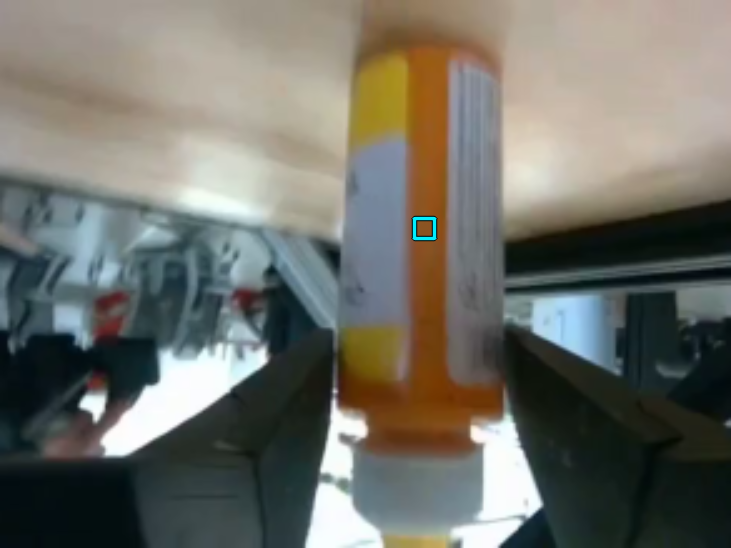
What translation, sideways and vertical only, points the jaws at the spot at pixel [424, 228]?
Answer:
0.1in to the left, 1.2in up
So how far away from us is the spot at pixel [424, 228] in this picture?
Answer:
About 3.6in
